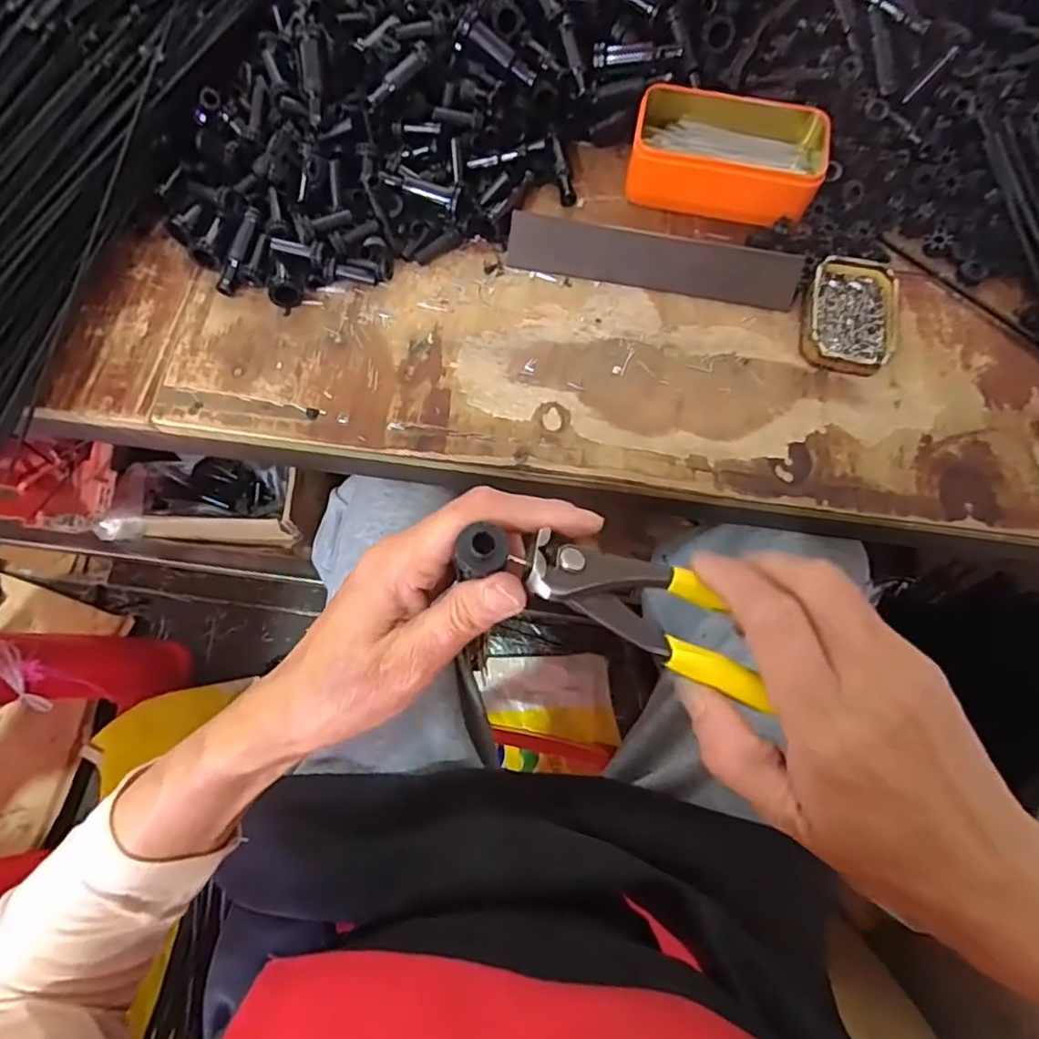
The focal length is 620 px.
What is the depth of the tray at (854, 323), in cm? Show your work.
Opposite edges: (848, 257), (848, 373)
True size ≈ 8.6 cm
Size in pixels = 373 − 257 = 116 px
Distance from the camera = focal length × true size ÷ size in pixels = 620 × 8.6 ÷ 116 = 46.0 cm
